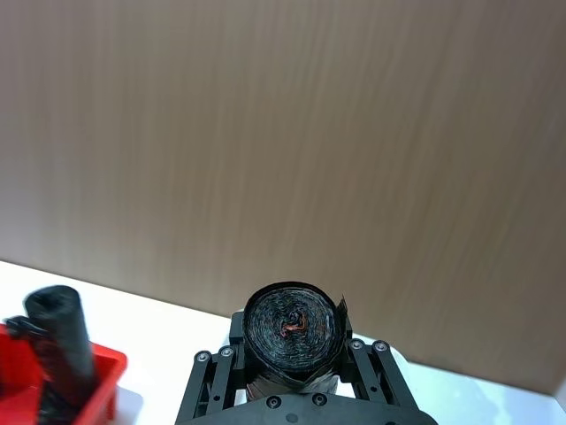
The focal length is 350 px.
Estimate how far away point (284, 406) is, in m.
0.10
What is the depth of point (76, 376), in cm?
30.3
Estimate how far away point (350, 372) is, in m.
0.13
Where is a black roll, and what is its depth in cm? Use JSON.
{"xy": [294, 323], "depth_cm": 13.5}
